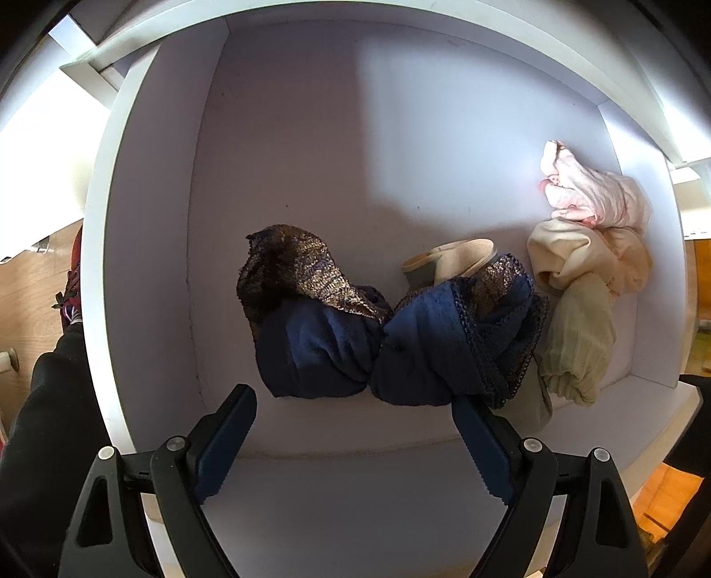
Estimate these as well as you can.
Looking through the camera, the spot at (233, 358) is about 16.4 centimetres away.
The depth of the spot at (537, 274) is 17.2 centimetres.
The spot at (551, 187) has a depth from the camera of 16.3 centimetres.
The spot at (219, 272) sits 16.0 centimetres from the camera.
